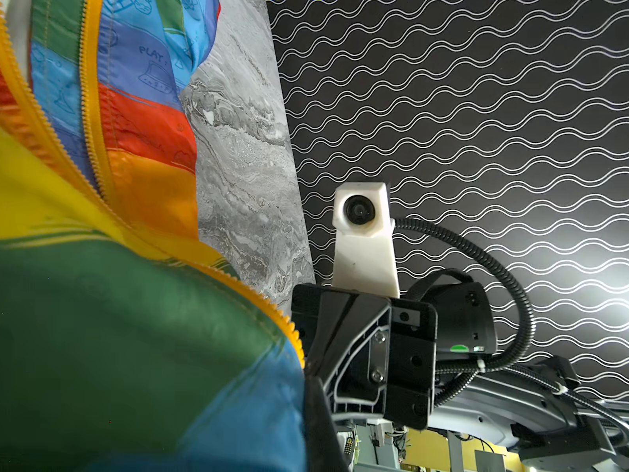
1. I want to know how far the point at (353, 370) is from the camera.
Approximately 16.4 cm.
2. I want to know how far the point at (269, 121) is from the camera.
Approximately 51.2 cm.
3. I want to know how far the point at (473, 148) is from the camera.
Approximately 51.3 cm.
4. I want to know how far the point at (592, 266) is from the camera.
Approximately 49.6 cm.
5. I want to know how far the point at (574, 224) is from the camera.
Approximately 48.8 cm.
